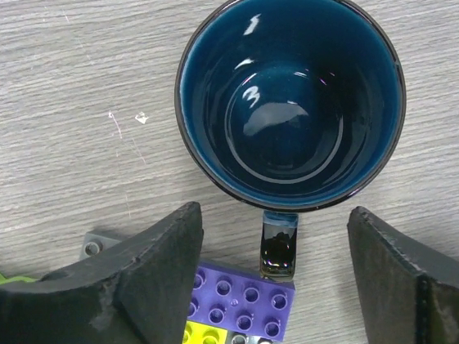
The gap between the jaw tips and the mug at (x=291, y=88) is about 3.2 in.
